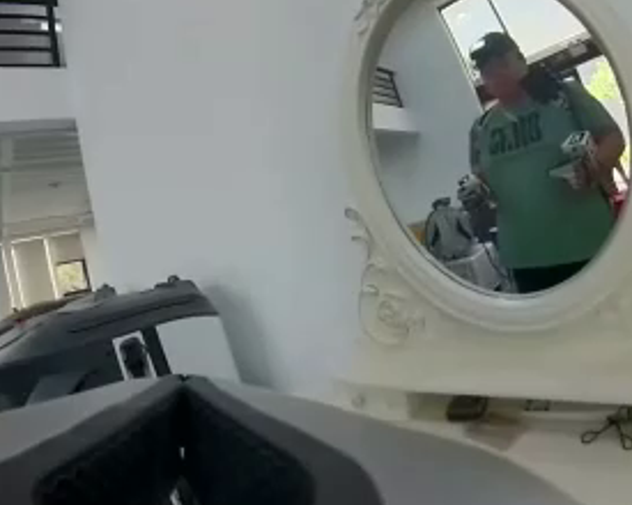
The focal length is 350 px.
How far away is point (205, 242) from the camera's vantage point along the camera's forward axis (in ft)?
3.905

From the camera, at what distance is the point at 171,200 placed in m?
1.303

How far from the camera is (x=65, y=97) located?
2.015 meters

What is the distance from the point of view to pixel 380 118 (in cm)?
72.5

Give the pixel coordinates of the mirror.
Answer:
(522, 161)

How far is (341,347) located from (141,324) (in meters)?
0.490

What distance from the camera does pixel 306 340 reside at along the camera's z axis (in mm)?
958

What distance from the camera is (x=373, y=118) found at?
731mm

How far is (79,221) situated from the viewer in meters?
4.717

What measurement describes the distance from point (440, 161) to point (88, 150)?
2211 mm

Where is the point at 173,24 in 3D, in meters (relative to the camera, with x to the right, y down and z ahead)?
(-0.468, -0.846, 1.034)

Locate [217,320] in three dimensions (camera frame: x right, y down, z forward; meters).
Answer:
(-0.272, 0.199, 0.969)

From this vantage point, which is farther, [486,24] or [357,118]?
[357,118]

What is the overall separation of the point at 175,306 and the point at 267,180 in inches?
16.74

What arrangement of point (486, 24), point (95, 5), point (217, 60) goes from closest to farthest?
point (486, 24) → point (217, 60) → point (95, 5)

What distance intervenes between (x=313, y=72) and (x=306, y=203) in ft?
1.015

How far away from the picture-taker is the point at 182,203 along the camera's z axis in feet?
4.086

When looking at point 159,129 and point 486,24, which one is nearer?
point 486,24
